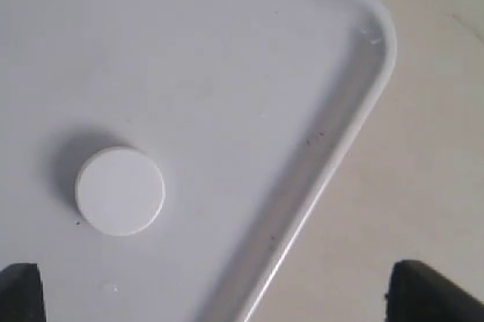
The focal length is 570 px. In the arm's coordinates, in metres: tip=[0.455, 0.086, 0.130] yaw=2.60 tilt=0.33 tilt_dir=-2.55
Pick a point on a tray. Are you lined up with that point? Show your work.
Tray: at (158, 22)
Going straight down, the gripper lands at: (163, 200)
Offset right in the image ≈ -0.004 m
Offset up in the image ≈ 0.082 m
Image right, in the arm's axes = (cos(yaw), sin(yaw)) = (cos(2.60), sin(2.60)) = (-0.857, 0.516)
Image up, in the arm's axes = (-sin(yaw), cos(yaw)) = (-0.516, -0.857)
Move = offset right × image right + offset up × image up = -0.004 × (-0.857, 0.516) + 0.082 × (-0.516, -0.857) = (-0.039, -0.072) m
New position = tip + move = (0.455, 0.086) + (-0.039, -0.072) = (0.416, 0.014) m
Length of the move = √((-0.039)² + (-0.072)²) = 0.082 m
Lined up (within 0.02 m)? 0.082 ≥ 0.02, so no
